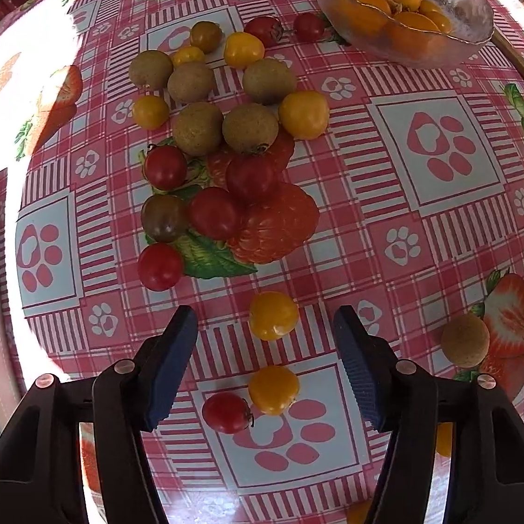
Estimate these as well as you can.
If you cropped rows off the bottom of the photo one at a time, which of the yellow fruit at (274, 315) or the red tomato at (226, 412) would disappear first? the red tomato
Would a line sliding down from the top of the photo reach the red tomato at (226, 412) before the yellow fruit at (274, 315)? no
